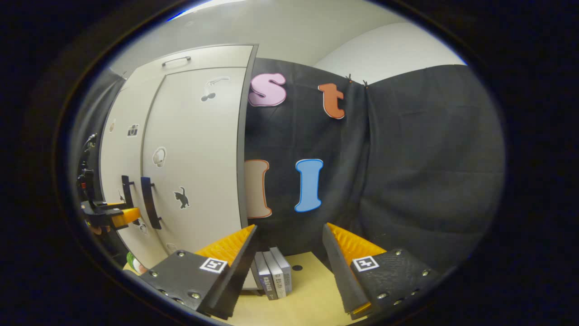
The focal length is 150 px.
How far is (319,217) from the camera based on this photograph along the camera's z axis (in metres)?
0.756

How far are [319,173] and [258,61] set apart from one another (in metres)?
0.817

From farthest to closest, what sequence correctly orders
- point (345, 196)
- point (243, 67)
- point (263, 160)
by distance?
1. point (345, 196)
2. point (263, 160)
3. point (243, 67)

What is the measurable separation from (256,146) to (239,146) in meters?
0.333

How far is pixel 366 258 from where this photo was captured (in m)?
0.065

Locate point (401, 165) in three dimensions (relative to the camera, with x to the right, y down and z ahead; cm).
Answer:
(65.5, -0.2, 67.1)

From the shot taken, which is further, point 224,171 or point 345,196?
point 345,196

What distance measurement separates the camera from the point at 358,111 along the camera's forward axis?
843 millimetres

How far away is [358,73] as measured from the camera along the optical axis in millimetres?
1019

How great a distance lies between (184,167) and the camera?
0.823 feet

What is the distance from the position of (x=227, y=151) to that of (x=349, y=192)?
75.8 centimetres

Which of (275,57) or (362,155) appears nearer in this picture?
(362,155)

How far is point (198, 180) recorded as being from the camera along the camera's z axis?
26.3 centimetres

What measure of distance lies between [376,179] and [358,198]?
0.186m

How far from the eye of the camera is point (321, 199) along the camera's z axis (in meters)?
0.758

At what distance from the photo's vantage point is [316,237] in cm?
76.2

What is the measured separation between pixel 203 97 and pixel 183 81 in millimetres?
105

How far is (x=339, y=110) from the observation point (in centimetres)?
78.3

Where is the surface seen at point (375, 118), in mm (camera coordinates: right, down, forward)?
(595, -379, 837)

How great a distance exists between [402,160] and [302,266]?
0.878 meters

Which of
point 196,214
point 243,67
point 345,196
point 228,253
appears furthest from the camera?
point 345,196

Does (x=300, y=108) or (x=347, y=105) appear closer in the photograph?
(x=300, y=108)

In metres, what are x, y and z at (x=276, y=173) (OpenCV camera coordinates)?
(-0.065, 0.036, 0.657)
